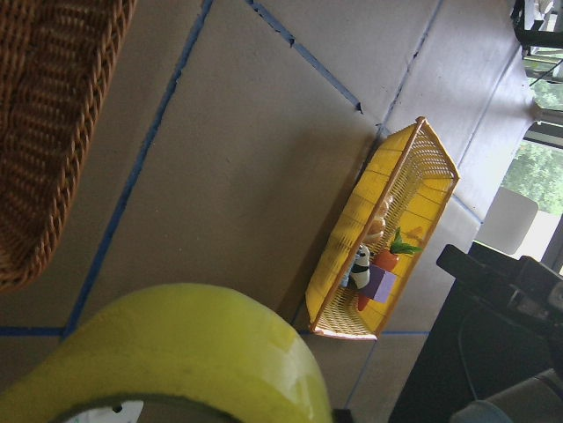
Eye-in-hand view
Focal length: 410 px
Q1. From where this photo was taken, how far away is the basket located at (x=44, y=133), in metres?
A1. 0.309

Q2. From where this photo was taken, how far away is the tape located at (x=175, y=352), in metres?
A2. 0.106

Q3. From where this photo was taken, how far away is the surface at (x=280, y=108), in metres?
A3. 0.526

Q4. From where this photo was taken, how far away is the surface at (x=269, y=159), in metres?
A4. 0.547

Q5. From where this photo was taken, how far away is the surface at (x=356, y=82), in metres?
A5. 0.618

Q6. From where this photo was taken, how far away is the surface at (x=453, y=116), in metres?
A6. 0.896

